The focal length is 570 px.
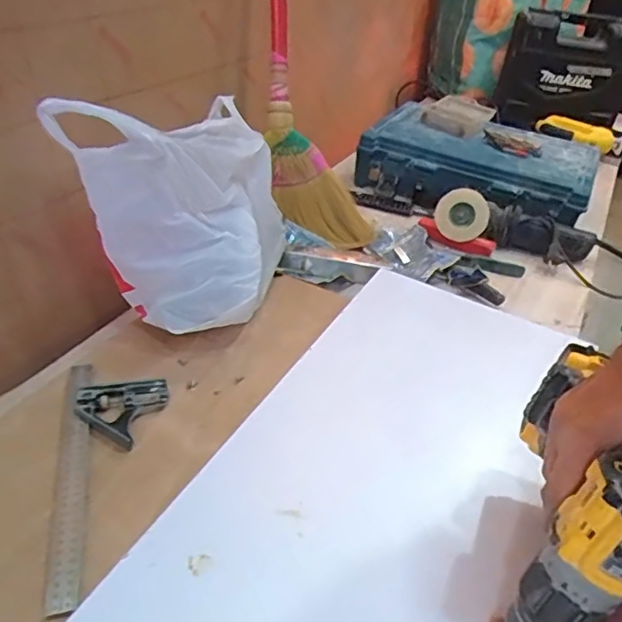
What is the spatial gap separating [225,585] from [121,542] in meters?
0.114

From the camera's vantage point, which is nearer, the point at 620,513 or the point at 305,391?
the point at 620,513

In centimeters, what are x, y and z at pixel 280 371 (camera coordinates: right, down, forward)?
(-4.0, 8.0, 74.9)

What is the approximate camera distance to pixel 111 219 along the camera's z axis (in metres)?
0.699

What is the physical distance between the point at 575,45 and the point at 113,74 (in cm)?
136.3

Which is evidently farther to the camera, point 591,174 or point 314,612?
point 591,174

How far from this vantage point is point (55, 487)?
0.570m

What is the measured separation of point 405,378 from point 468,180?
0.586 m

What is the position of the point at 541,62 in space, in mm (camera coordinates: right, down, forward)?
(641, -689, 1580)

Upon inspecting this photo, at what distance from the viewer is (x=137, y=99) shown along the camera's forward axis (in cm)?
84.6

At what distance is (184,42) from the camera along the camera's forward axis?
868 millimetres

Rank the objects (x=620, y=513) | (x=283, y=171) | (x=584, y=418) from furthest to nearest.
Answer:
(x=283, y=171), (x=584, y=418), (x=620, y=513)

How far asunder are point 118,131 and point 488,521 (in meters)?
0.573

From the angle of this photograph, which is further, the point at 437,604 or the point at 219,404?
the point at 219,404

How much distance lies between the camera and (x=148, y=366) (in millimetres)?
726

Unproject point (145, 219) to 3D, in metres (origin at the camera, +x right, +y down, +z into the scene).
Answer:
(-0.203, -0.113, 0.700)

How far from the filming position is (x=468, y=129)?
1309 mm

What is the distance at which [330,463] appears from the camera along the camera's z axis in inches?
24.81

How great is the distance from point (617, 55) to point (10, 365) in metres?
1.650

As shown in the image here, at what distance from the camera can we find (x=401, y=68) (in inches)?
73.15

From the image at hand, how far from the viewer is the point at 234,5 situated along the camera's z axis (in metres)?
0.974

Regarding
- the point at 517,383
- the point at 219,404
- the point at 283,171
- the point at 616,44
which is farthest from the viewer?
the point at 616,44

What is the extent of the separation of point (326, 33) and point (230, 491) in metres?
1.198
